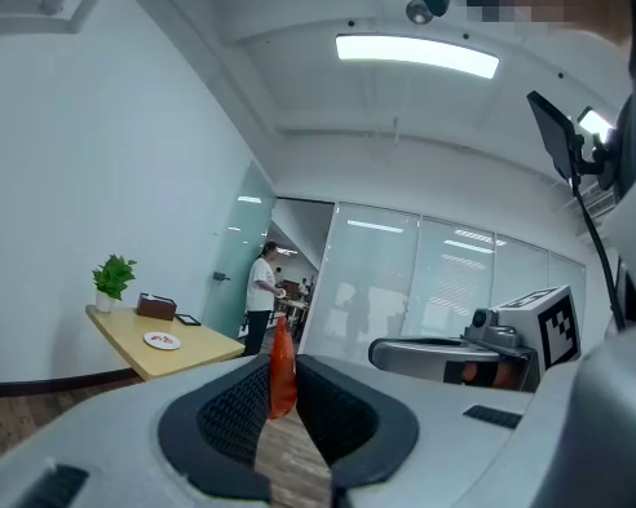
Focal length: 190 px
Prompt: What's the z-distance of the spot at pixel <326, 136> from the camera, in feet? Return JSON.
Response: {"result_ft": 9.6}

Prompt: Let me know the depth of the spot at pixel <123, 241>. [feet] Return JSON.
Response: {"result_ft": 2.8}

Prompt: distance camera the shrimp at pixel <282, 374>
[feet] Return JSON.
Response: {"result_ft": 0.3}

